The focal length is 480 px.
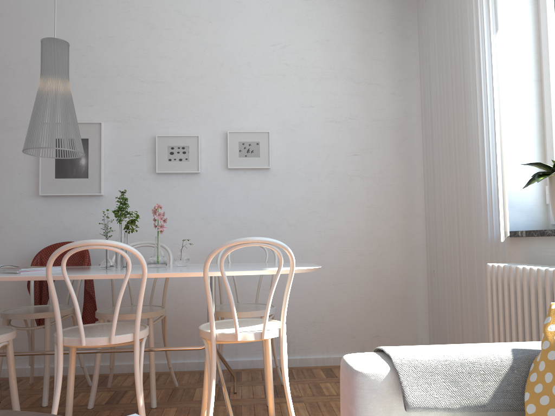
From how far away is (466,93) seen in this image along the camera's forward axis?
2779mm

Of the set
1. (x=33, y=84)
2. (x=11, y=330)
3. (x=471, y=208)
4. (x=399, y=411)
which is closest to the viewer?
(x=399, y=411)

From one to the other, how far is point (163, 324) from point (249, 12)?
234 cm

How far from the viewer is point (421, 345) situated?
1.28 metres

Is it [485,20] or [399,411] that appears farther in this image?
[485,20]

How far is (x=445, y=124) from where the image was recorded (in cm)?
306

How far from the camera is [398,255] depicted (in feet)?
11.8

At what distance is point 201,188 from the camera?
350cm

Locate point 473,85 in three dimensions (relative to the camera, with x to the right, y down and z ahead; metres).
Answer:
(1.09, -0.73, 2.68)

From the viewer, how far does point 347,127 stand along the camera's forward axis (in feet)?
11.8

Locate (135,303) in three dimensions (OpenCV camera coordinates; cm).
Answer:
(-101, 62, 342)

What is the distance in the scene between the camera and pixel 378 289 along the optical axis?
356 centimetres

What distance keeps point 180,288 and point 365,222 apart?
1436 millimetres

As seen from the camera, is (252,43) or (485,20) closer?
(485,20)

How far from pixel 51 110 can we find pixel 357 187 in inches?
82.7

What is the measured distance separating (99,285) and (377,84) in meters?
2.52

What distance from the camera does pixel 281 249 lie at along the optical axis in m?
3.52

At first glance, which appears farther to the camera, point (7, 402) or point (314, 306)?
point (314, 306)

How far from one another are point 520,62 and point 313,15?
5.36 ft

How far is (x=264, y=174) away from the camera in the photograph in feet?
11.6

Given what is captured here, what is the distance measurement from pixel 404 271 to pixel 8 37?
3.35m

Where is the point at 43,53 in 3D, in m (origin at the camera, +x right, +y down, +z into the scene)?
(-1.19, -0.83, 2.44)

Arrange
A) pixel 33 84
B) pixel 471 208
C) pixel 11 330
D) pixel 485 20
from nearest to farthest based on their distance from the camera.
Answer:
1. pixel 11 330
2. pixel 485 20
3. pixel 471 208
4. pixel 33 84
